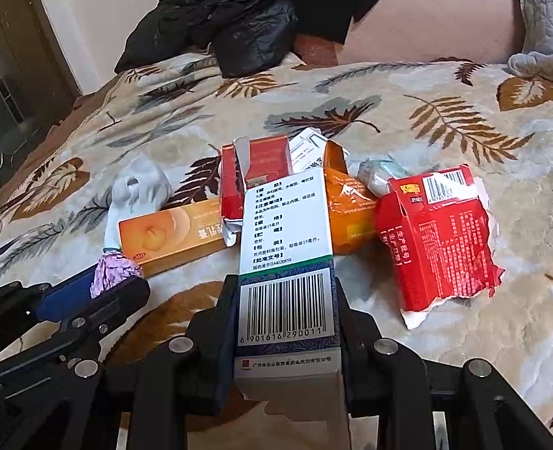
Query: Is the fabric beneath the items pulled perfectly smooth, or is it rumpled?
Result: Rumpled
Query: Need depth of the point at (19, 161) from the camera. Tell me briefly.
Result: Roughly 776mm.
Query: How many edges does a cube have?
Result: A cube has twelve edges.
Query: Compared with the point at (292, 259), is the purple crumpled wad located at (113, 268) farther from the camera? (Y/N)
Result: Y
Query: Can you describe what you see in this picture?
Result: Your black gripper is at a white barcoded box with Chinese text, in front of a pile of colourful packages and other small items on a leaf-patterned cloth.
